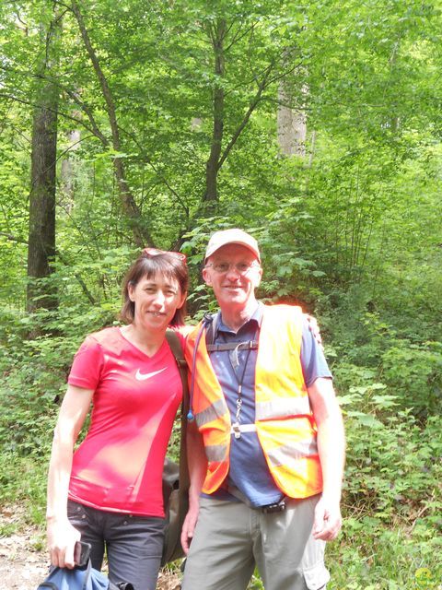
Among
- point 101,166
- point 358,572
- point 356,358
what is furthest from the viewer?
point 101,166

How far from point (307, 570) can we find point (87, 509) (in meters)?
0.99

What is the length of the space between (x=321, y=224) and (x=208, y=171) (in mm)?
2405

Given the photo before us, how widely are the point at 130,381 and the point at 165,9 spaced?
861cm

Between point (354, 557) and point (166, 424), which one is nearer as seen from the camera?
point (166, 424)

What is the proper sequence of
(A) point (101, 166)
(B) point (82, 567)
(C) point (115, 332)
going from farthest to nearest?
(A) point (101, 166)
(C) point (115, 332)
(B) point (82, 567)

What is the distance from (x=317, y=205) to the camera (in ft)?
32.8

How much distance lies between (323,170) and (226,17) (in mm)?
3088

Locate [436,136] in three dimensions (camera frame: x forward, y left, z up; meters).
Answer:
(9.80, -3.85, 2.82)

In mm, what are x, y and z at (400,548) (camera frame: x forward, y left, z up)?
(3816, -1247, -1766)

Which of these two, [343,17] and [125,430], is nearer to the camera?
[125,430]

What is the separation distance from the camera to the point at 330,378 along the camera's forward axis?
2406 millimetres

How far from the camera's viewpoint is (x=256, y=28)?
385 inches

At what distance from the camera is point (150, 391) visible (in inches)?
101

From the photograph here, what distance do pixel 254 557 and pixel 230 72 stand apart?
9071mm

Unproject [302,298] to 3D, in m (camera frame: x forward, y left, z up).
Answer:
(9.00, -1.34, -0.05)

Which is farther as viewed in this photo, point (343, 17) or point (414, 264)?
point (414, 264)

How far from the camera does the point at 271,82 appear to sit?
10.1 m

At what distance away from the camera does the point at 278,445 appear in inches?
91.1

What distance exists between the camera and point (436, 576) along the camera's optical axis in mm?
3562

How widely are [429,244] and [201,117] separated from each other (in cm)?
533

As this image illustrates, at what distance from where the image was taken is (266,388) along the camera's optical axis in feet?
7.77

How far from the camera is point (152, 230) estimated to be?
10242 mm
